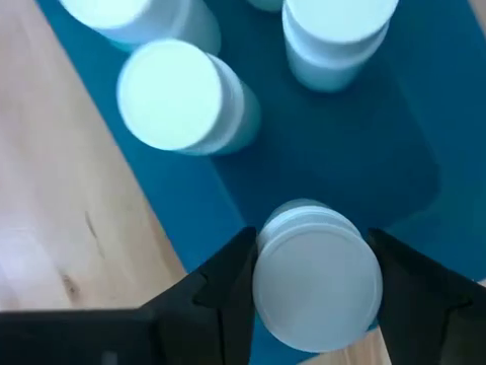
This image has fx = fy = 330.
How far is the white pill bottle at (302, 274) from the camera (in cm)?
8.7
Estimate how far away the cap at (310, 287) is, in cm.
8.7
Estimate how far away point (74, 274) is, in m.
0.192
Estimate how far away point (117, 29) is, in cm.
10.8
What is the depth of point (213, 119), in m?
0.107
